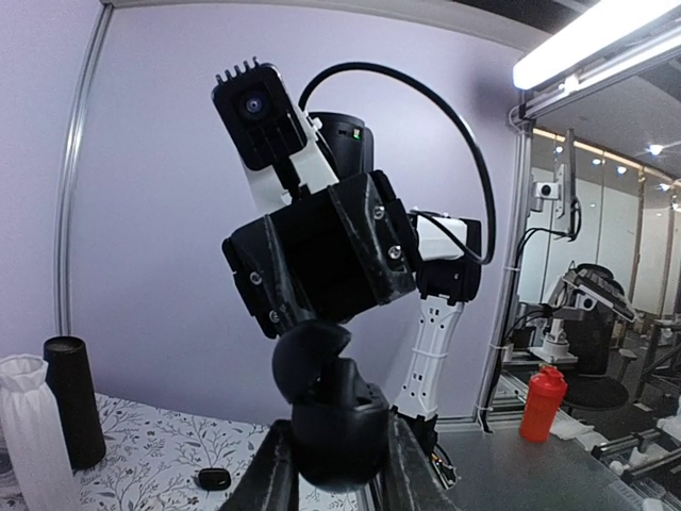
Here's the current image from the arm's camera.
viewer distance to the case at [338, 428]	6.7 cm
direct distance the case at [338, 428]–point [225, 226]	68.8 cm
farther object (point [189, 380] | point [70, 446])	point [189, 380]
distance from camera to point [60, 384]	40.4 cm
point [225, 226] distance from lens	71.1 cm
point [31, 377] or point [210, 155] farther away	point [210, 155]
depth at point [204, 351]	72.6 cm
